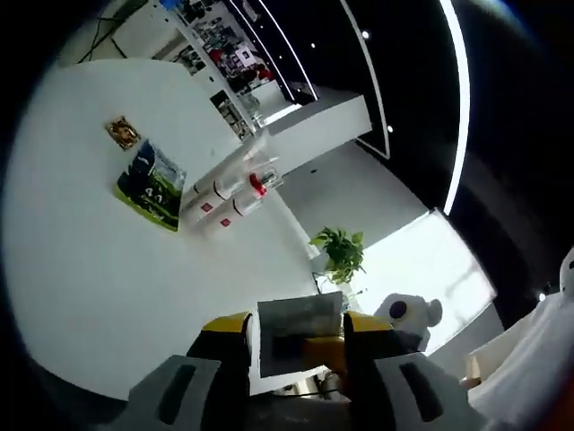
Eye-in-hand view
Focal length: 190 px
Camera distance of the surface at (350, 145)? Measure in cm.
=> It's roughly 372.4 centimeters from the lens.
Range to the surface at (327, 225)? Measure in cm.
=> Approximately 295.7 centimeters.
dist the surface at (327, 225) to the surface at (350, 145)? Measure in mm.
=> Close to 2015 millimeters.
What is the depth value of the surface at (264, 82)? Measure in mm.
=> It's roughly 4974 millimeters from the lens.
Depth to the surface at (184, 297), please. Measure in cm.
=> Roughly 19.6 centimeters from the viewpoint.
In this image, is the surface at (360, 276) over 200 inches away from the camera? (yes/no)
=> No
